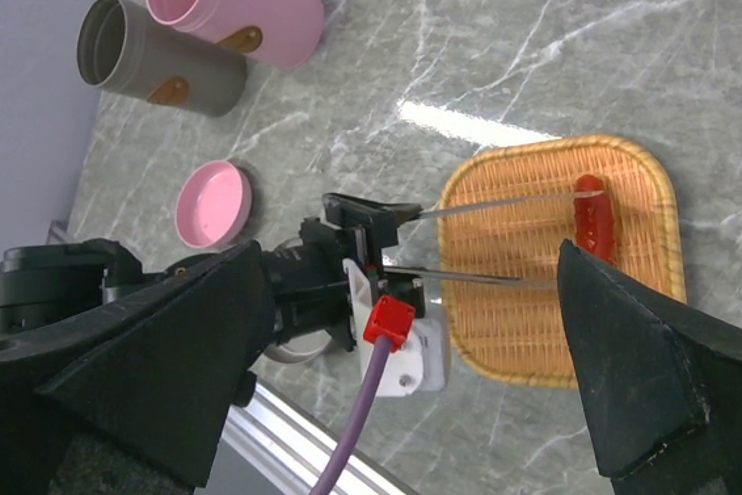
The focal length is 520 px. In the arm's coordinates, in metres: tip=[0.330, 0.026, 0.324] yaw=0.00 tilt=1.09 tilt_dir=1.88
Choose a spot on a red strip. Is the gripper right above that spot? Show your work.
Red strip: at (593, 213)
Spot straight below the gripper: (618, 255)
Error right in the image ≈ -0.011 m
Error up in the image ≈ 0.033 m
Image right, in the arm's axes = (cos(yaw), sin(yaw)) = (cos(0.00), sin(0.00)) = (1.000, 0.000)
Image up, in the arm's axes = (-sin(yaw), cos(yaw)) = (0.000, 1.000)
Move = error right × image right + error up × image up = -0.011 × (1.000, 0.000) + 0.033 × (0.000, 1.000) = (-0.011, 0.033) m
Goal = tip + move = (0.330, 0.026) + (-0.011, 0.033) = (0.319, 0.059) m
Distance to move = √((-0.011)² + 0.033²) = 0.035 m
Lined up (within 0.02 m)? 0.035 ≥ 0.02, so no
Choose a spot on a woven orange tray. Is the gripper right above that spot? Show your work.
Woven orange tray: at (534, 331)
Spot straight below the gripper: (618, 255)
Error right in the image ≈ -0.069 m
Error up in the image ≈ -0.063 m
Image right, in the arm's axes = (cos(yaw), sin(yaw)) = (cos(0.00), sin(0.00)) = (1.000, 0.000)
Image up, in the arm's axes = (-sin(yaw), cos(yaw)) = (0.000, 1.000)
Move = error right × image right + error up × image up = -0.069 × (1.000, 0.000) + (-0.063) × (0.000, 1.000) = (-0.069, -0.063) m
Goal = tip + move = (0.330, 0.026) + (-0.069, -0.063) = (0.261, -0.037) m
Distance to move = √((-0.069)² + (-0.063)²) = 0.093 m
Lined up (within 0.02 m)? 0.093 ≥ 0.02, so no
